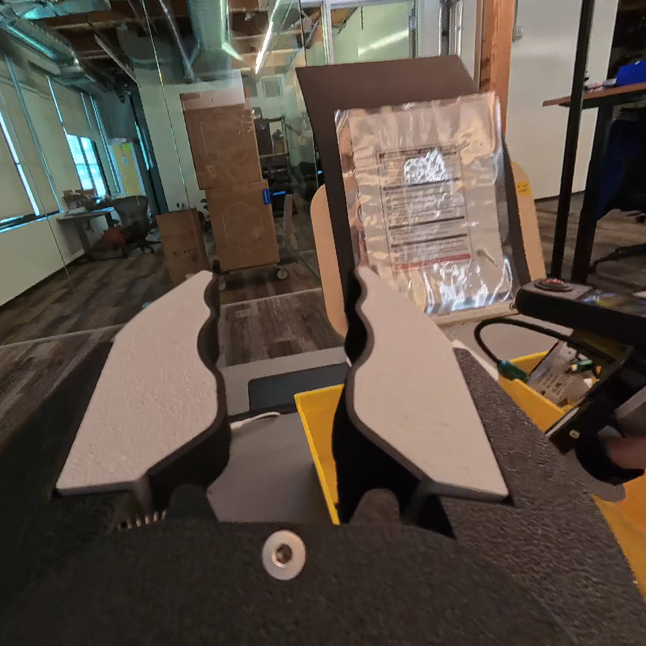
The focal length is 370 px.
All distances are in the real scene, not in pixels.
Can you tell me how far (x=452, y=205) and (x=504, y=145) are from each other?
0.126 meters

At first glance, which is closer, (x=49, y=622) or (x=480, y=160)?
(x=49, y=622)

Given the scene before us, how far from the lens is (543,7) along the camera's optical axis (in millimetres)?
4389

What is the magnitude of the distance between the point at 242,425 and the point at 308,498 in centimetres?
16.5

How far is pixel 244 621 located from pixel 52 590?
2.4cm

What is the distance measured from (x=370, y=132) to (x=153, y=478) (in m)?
0.549

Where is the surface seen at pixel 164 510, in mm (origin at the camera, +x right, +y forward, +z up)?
(-29, 66, -33)

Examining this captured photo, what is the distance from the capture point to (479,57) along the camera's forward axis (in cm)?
272.1

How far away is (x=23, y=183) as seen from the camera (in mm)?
4239

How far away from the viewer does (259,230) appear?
3.131 meters

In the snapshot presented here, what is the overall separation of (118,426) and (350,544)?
47mm

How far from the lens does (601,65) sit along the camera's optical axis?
4.808m

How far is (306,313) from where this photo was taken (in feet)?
8.878

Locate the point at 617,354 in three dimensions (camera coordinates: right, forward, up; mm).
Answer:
(272, 378, -27)

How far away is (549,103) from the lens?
246.6 centimetres

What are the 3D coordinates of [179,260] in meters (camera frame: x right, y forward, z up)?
(-1.341, 3.213, 0.587)

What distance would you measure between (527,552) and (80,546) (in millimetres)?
65

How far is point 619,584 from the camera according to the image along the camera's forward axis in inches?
2.28

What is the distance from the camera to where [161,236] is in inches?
121.63
